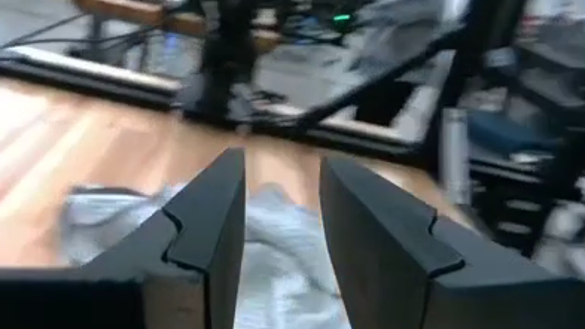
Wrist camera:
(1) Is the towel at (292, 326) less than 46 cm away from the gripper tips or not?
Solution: Yep
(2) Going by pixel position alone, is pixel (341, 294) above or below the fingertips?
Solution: Below
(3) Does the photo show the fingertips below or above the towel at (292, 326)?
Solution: Above
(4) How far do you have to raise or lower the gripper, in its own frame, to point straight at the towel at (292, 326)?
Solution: 27.1 cm down
